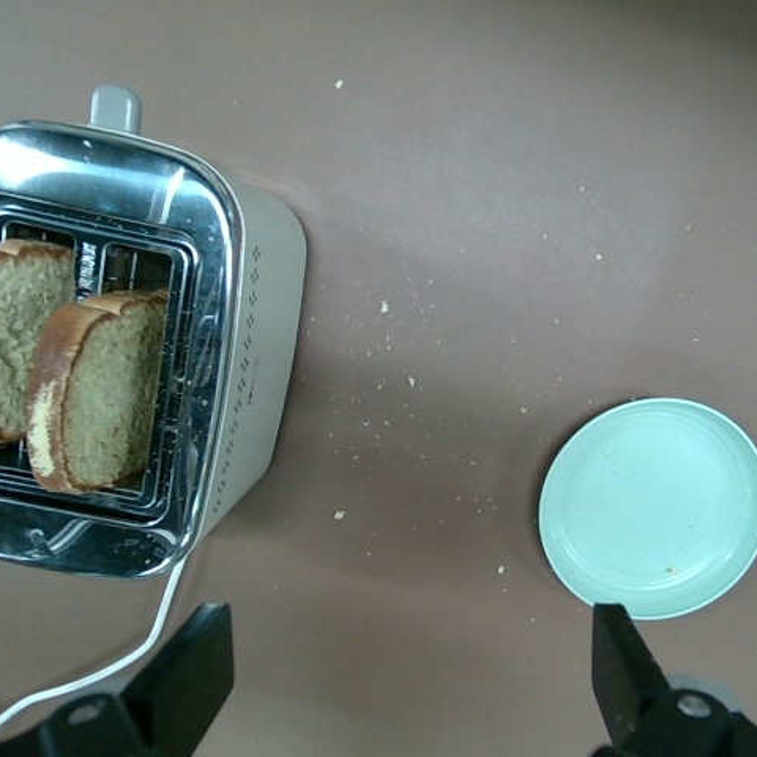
So is the slice near [92, 393] left of the fingers, or right of them? Reply in plain English. Answer: Left, I think.
Estimate how far the mint-green plate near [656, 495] sits to the left or right of the gripper tips. Answer in inches. A rough figure will do. Reply in plain English. Answer: Just about 7 inches right.
How far does the arm still need to advance before the fingertips are even with the slice near [92, 393]? Answer in inches. A rough figure will do. Reply in plain English. Answer: Approx. 6 inches.
In this image, is the toaster less than 20 inches from the tips of the fingers? Answer: yes
How far does the TCP still need to travel forward to reach the level of the mint-green plate? Answer in inches. A rough figure will do. Reply in plain English. Answer: 14 inches ahead.
Tell me whether the slice near [92, 393] is above or below the gripper axis in the wrist view, and how far. Answer in inches. A rough figure will do. Reply in plain English. Answer: Looks like 2 inches up.
